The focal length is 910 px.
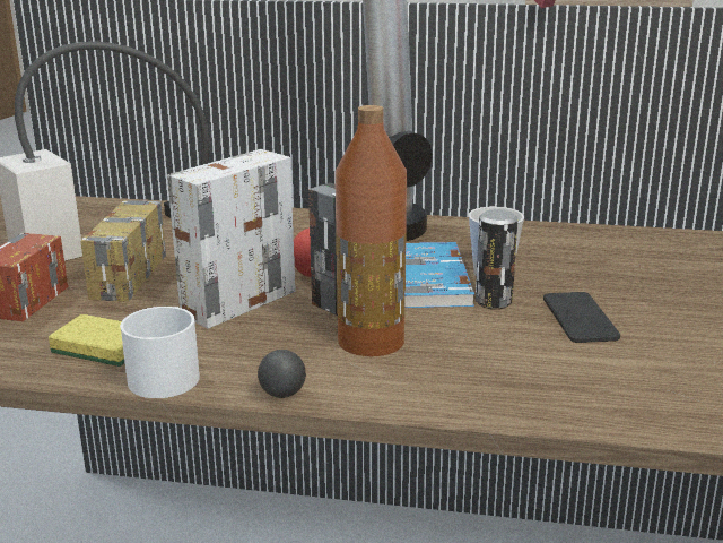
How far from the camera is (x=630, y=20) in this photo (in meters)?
1.612

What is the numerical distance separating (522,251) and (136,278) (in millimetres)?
614

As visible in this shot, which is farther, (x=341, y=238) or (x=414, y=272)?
(x=414, y=272)

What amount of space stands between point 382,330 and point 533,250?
437 millimetres

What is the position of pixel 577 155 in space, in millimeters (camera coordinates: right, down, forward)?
(411, -220, 1723)

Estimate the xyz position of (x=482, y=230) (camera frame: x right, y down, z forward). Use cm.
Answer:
(16.7, -5.7, 124.7)

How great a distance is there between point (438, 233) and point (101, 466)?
1.159 meters

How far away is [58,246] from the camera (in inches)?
52.24

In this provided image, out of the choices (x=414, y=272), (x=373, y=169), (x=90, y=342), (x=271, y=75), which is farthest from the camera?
(x=271, y=75)

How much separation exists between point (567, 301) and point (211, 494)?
3.911ft

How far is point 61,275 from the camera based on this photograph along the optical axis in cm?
134.3

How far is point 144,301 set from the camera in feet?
4.322

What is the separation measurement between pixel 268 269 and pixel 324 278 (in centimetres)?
8.6

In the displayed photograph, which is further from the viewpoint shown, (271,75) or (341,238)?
(271,75)

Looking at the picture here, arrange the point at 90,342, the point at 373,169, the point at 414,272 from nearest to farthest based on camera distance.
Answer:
the point at 373,169, the point at 90,342, the point at 414,272

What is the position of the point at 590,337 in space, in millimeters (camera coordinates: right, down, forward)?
(300, 87, 1190)

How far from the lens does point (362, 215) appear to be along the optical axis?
3.566ft

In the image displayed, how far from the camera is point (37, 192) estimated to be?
139.3 centimetres

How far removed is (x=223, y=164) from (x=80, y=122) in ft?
2.533

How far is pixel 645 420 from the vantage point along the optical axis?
102.2 cm

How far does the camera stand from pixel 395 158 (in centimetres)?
108.8

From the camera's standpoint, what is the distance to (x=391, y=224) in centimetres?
109.8

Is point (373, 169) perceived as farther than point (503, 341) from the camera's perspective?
No
